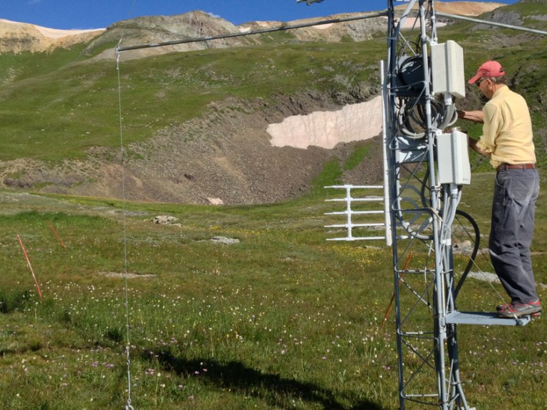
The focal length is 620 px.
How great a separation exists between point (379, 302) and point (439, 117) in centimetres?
1163

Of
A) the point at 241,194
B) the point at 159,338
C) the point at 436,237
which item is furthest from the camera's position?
the point at 241,194

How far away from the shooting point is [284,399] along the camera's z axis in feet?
36.0

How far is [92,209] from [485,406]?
3794cm

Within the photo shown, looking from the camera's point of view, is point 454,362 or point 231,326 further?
point 231,326

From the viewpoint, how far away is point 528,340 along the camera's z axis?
15722mm

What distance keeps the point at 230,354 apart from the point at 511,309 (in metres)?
6.92

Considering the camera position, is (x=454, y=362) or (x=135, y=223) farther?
(x=135, y=223)

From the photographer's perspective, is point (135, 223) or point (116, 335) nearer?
point (116, 335)

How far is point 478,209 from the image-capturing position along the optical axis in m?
47.9

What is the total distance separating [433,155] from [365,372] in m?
5.58

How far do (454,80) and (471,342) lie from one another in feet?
28.3

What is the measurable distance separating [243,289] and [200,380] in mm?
9161

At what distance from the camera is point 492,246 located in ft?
27.6

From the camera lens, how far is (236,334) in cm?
1503

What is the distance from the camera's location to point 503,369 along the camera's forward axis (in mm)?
12863

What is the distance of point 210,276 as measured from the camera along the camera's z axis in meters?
23.2

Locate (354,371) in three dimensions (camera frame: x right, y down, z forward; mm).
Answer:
(1648, 3356, 12742)

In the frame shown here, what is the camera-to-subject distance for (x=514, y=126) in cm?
828

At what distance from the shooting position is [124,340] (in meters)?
14.9

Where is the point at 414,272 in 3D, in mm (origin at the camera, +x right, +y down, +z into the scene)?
(2172, 1031, 9519)

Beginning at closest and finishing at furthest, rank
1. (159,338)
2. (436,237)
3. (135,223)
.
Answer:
(436,237) → (159,338) → (135,223)

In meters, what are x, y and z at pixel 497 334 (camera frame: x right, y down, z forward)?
(5.92, 3.41, 16.31)
